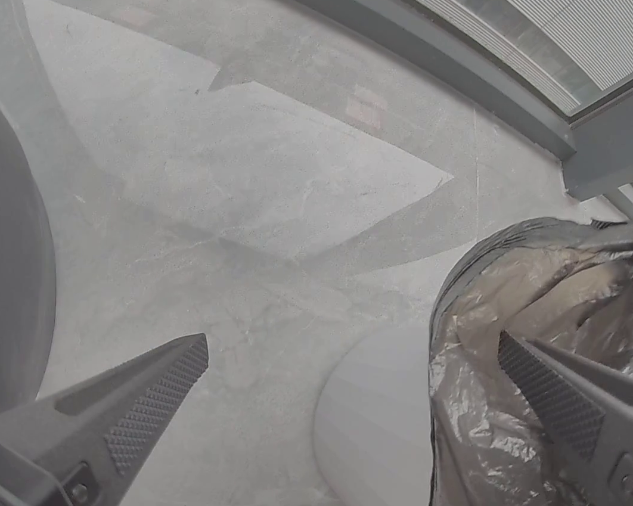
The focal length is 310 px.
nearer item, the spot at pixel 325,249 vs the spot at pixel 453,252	the spot at pixel 325,249
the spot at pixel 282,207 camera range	29.4 cm
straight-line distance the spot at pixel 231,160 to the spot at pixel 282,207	6.7 cm
